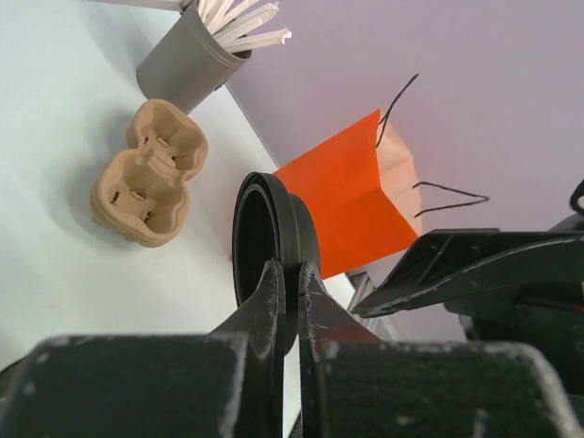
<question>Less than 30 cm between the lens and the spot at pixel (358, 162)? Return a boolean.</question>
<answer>False</answer>
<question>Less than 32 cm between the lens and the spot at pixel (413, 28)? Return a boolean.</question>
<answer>False</answer>
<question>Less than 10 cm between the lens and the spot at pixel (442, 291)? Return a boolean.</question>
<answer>False</answer>
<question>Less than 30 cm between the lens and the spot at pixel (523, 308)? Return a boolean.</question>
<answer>True</answer>
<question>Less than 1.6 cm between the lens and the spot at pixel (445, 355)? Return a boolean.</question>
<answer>False</answer>
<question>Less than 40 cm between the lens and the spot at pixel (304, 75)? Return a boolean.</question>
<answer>False</answer>
